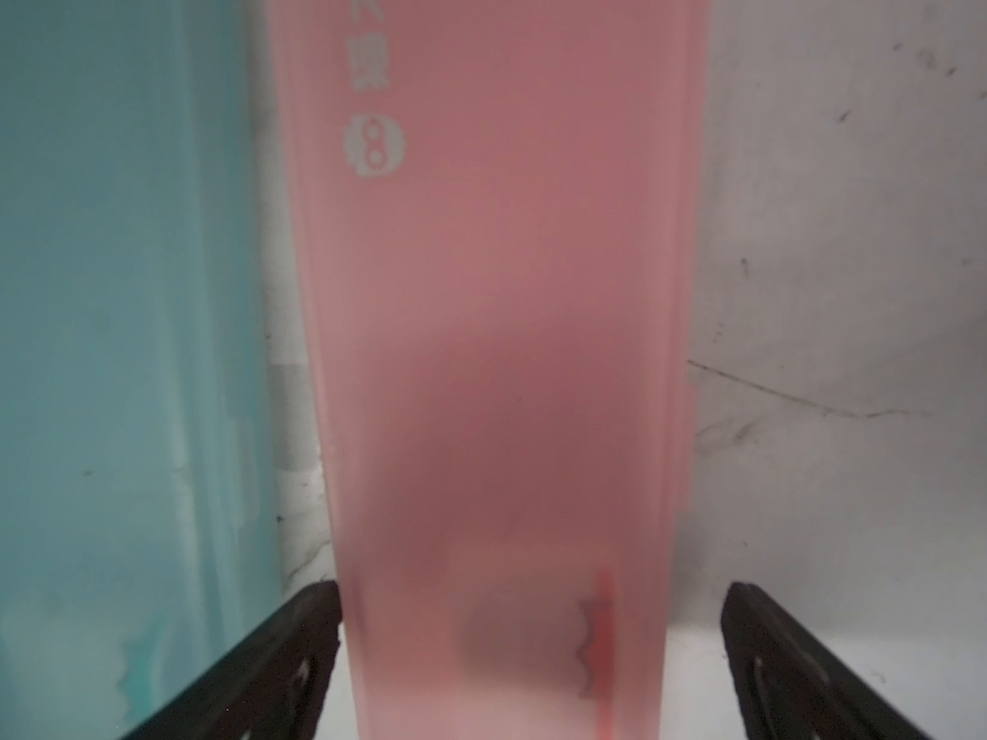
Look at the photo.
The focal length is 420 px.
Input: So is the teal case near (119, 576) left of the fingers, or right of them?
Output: Left, as far as I can tell.
